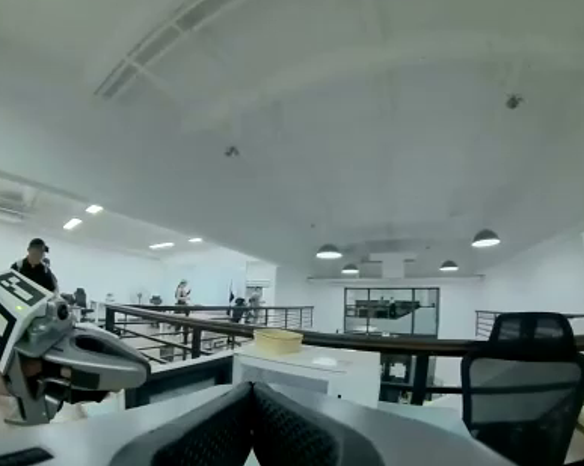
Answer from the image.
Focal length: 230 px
<question>The point at x=153, y=153 and the point at x=438, y=168: which of them is farther from the lens?</question>
<answer>the point at x=438, y=168</answer>
<question>camera to the point at x=116, y=77 longer than camera to the point at x=368, y=121? True or false?</question>
<answer>false</answer>
<question>What's the camera's distance to the point at x=68, y=317?</question>
<answer>0.17 m</answer>
<question>Camera distance of the point at x=252, y=127?</question>
<answer>2.97 m</answer>
<question>Distance from the point at x=438, y=168 to the point at x=153, y=153?</question>
<answer>4.25 m</answer>
<question>Quick one: depth of the point at x=198, y=134?</question>
<answer>2.96 m</answer>
